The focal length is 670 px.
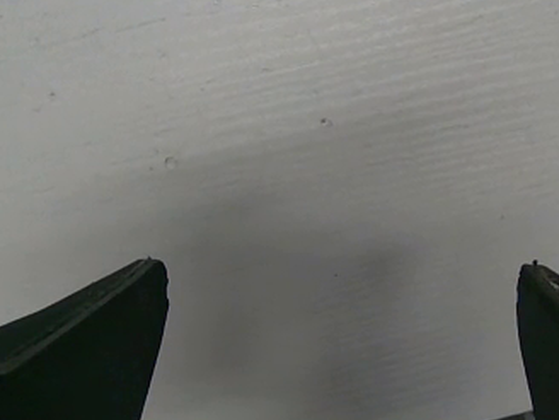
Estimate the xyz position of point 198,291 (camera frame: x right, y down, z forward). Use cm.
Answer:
(-2.8, 2.9, 24.6)

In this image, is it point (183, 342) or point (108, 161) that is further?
point (183, 342)

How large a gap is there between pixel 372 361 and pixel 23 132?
0.481ft

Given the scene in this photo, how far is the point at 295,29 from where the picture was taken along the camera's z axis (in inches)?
8.46

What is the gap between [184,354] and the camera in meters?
0.255

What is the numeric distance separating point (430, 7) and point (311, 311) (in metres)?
0.114

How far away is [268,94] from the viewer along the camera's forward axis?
222 millimetres

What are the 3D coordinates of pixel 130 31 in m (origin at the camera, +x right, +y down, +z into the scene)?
(-0.047, -0.056, 0.218)

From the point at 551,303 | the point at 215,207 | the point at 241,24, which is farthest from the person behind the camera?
the point at 215,207

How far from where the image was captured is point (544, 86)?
216 mm

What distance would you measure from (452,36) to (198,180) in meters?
0.097

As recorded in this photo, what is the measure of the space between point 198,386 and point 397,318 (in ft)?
0.262

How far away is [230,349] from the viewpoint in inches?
9.97

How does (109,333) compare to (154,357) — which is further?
(154,357)

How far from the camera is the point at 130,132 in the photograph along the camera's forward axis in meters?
0.228

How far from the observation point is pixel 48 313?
0.372 ft

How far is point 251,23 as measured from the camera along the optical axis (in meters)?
0.215

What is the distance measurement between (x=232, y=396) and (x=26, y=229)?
0.096 m

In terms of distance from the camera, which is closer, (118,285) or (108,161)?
(118,285)

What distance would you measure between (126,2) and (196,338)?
119mm

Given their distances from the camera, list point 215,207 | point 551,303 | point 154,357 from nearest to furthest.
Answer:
point 551,303 < point 154,357 < point 215,207

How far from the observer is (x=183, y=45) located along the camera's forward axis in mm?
218

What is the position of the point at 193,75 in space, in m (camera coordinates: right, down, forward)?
(-0.027, -0.043, 0.221)
